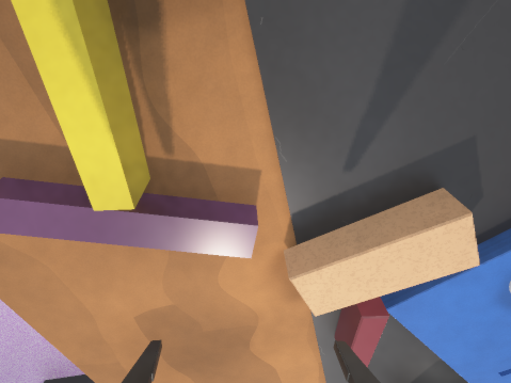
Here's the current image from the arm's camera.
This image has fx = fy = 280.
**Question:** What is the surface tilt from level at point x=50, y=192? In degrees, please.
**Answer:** 90

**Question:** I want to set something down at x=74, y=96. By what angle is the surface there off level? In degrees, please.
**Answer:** 0

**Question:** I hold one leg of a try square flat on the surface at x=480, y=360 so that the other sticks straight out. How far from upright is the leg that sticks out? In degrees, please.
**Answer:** 0

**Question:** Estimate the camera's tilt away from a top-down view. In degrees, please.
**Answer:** 33

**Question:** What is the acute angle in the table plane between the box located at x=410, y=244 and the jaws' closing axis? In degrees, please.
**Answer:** 31

